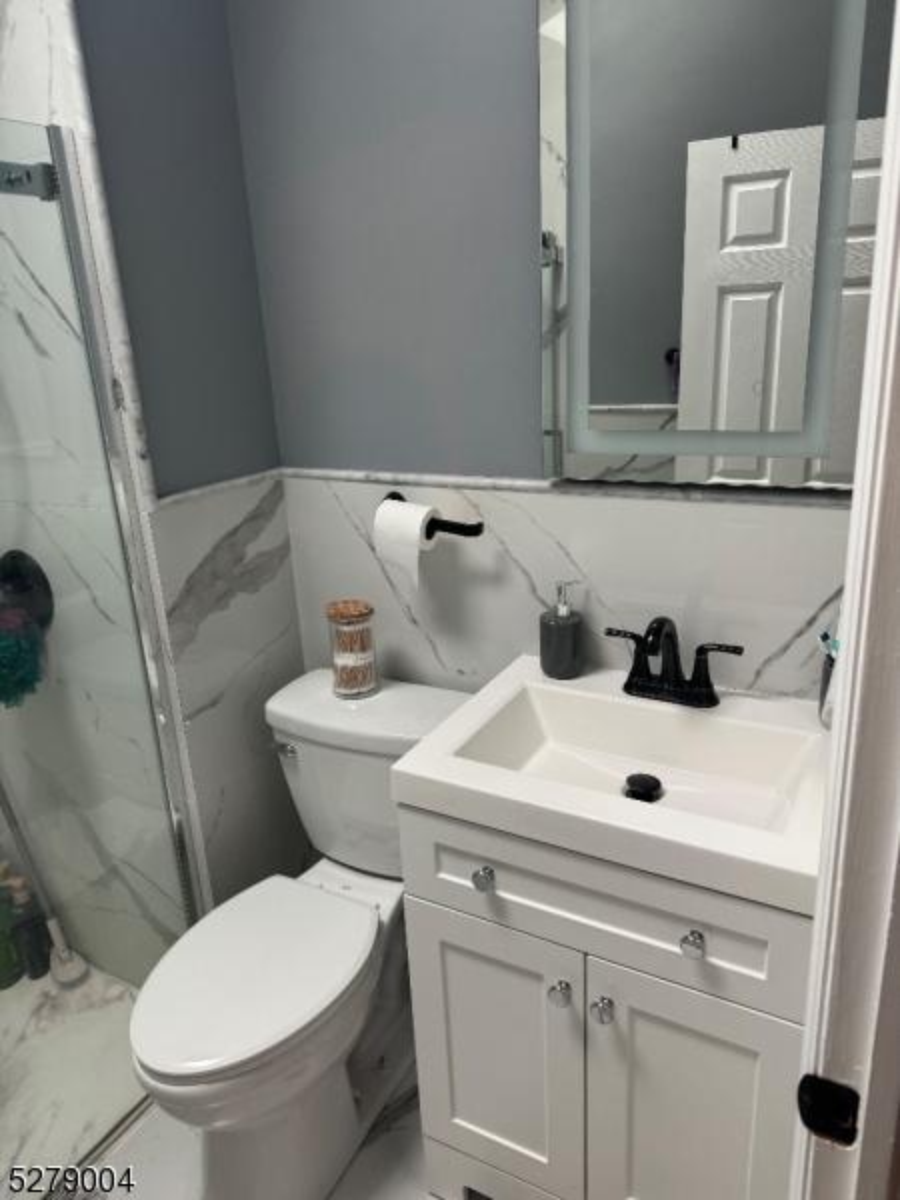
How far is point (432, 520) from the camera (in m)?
1.547
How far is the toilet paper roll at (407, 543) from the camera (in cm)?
155.5
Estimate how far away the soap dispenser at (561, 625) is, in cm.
146.9
